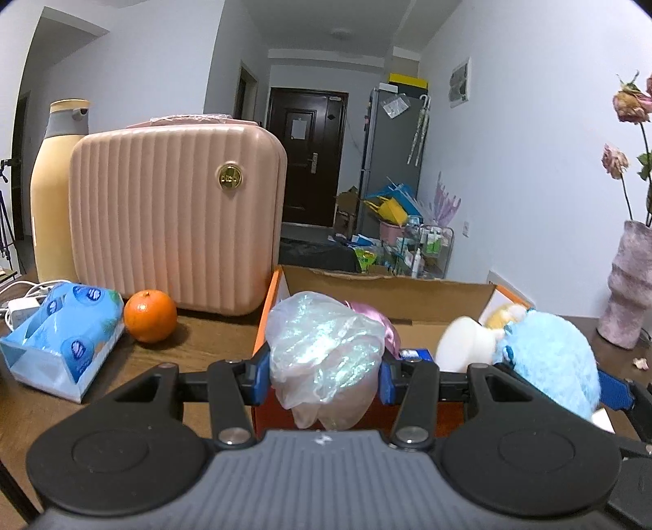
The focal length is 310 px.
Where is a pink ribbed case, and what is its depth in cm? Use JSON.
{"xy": [155, 219], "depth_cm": 31.0}
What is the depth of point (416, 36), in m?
2.362
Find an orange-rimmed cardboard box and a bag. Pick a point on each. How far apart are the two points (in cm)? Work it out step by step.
Orange-rimmed cardboard box: pixel (419, 308), depth ≈ 40.6 cm
Bag: pixel (327, 350), depth ≈ 11.7 cm
Gap across the image ≈ 13.2 cm
Depth gap = 40.6 - 11.7 = 28.9 cm
Straight-line distance = √(gap across the image² + depth gap²) = √(13.2² + 28.9²) = 31.8 cm
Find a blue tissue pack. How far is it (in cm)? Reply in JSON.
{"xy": [69, 335], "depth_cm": 18.8}
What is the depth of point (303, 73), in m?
3.796
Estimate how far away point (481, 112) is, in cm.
145.3
